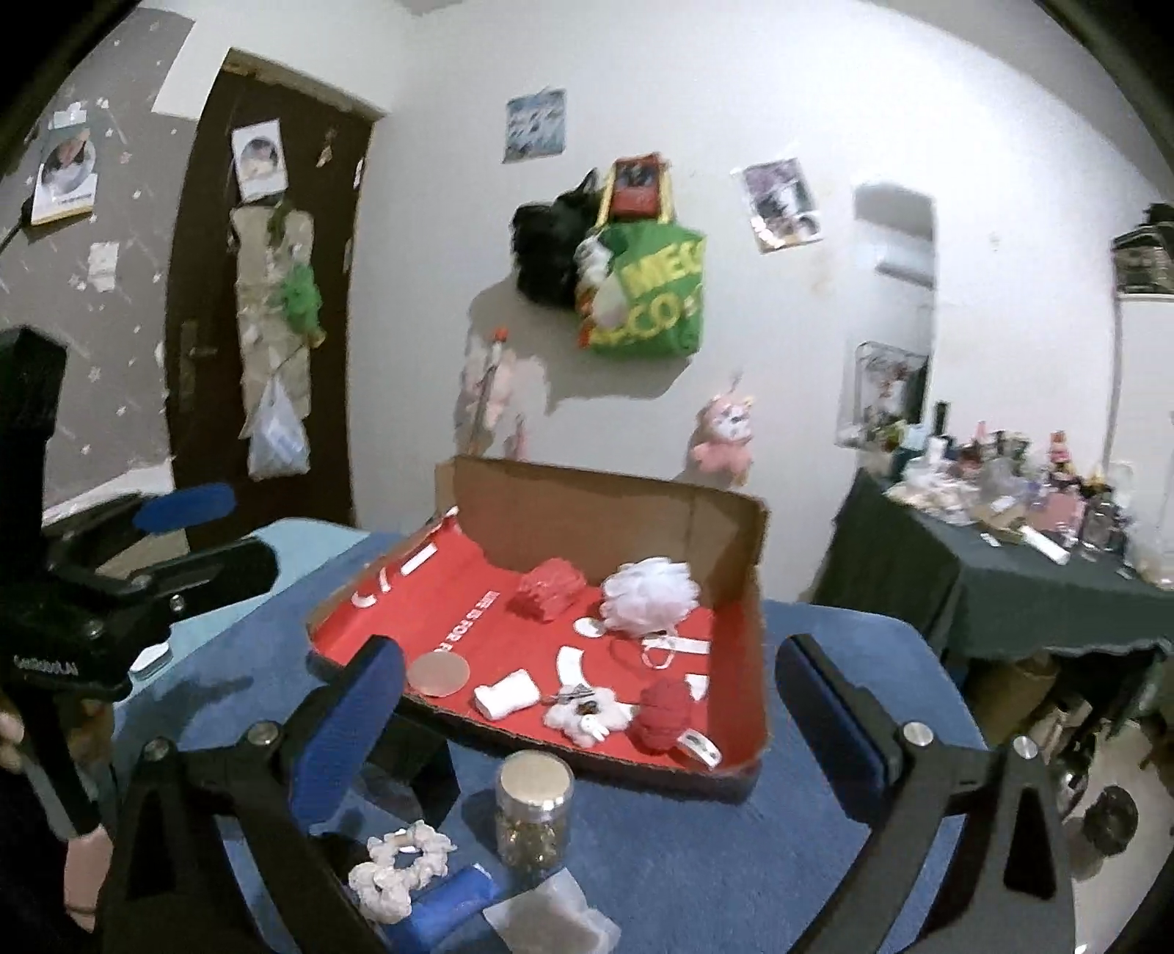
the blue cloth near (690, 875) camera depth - 20cm
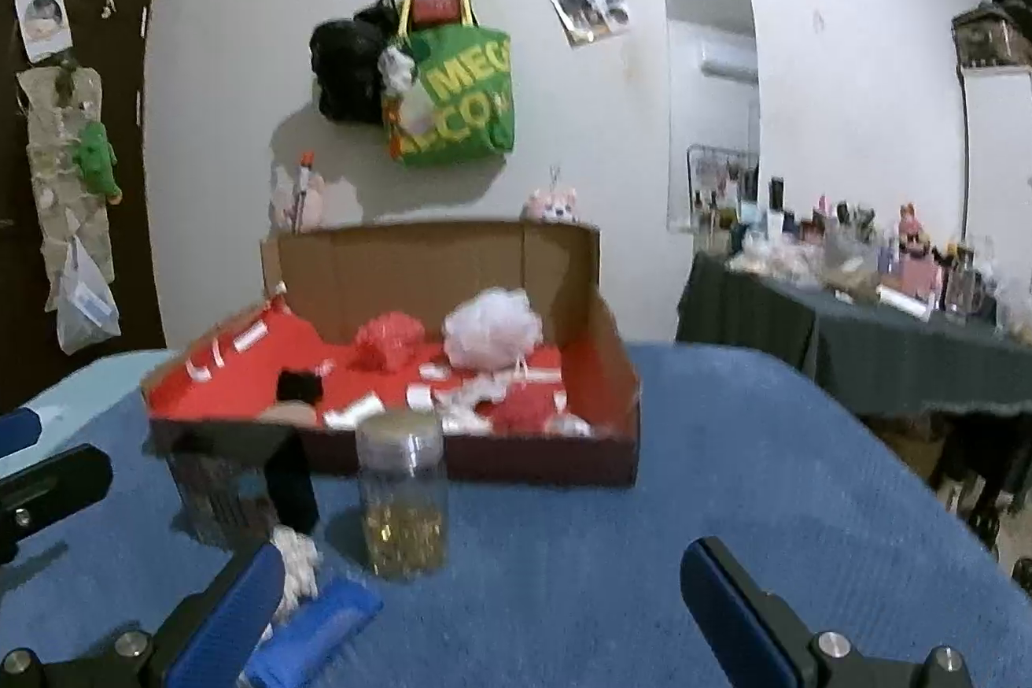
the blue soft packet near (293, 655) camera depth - 17cm
